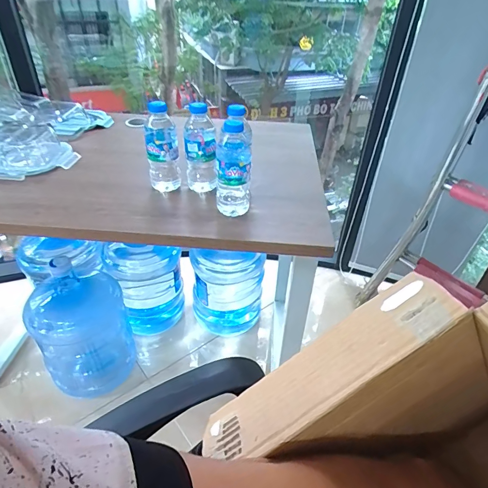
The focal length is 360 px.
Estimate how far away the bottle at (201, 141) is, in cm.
69.2
